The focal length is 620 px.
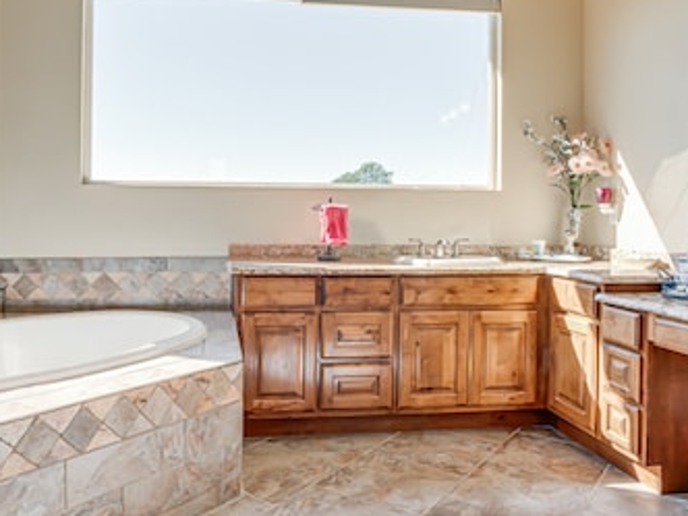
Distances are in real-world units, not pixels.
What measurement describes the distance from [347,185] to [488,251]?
919mm

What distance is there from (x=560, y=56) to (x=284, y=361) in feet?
8.05

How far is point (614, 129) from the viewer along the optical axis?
3.56 m

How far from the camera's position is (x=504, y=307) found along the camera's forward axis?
3.21 meters

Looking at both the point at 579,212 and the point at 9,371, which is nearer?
the point at 9,371

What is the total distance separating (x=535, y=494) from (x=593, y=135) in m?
2.12

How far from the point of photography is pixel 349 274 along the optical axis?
3.04 meters

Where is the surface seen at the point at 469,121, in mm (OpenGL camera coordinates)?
(737, 825, -3767)

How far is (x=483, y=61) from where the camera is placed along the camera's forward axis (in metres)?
3.76

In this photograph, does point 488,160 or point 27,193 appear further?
point 488,160

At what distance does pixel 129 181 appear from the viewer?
3.32 m

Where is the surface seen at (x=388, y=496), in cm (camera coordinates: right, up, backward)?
(16, -92, -251)

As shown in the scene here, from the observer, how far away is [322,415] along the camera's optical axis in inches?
122

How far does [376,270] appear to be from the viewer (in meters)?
3.06

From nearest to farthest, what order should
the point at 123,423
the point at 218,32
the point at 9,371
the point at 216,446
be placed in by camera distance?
the point at 123,423 < the point at 216,446 < the point at 9,371 < the point at 218,32

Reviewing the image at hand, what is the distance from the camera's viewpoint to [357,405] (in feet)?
10.2

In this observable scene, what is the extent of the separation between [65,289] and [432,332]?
1.93 metres

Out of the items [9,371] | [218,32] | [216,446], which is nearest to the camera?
[216,446]

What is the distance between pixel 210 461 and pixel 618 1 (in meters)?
3.18

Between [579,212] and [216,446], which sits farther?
[579,212]

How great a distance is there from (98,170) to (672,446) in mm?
2964

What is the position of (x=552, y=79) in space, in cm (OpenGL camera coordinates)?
(123, 108, -380)

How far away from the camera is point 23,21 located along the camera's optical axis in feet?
10.2
